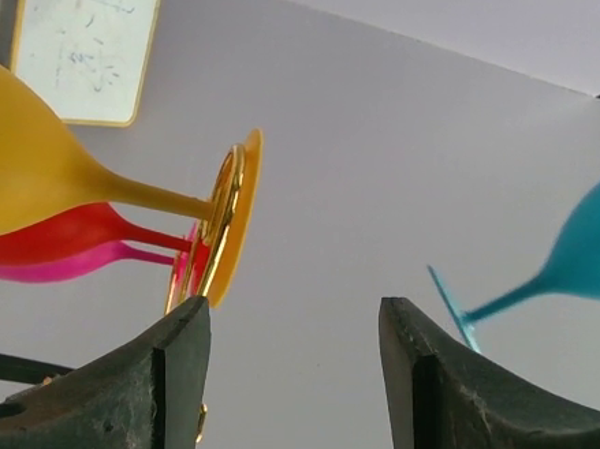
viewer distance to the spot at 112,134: 81.0 centimetres.
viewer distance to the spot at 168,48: 84.7 centimetres.
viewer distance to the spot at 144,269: 79.0 centimetres.
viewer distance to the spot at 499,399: 7.2 centimetres.
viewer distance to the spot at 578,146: 98.4 centimetres.
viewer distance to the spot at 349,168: 88.1 centimetres.
